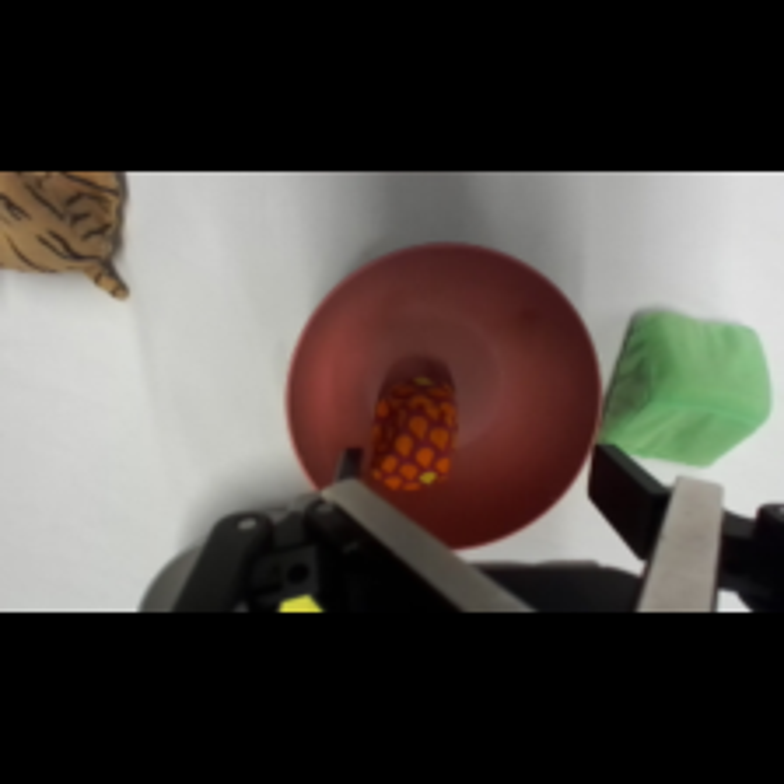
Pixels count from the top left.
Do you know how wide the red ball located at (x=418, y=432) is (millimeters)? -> 49 mm
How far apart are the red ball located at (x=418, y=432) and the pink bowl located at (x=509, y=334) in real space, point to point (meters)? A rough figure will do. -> 0.09 m
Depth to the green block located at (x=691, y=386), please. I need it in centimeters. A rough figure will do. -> 24 cm
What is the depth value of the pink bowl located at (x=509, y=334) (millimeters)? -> 268 mm
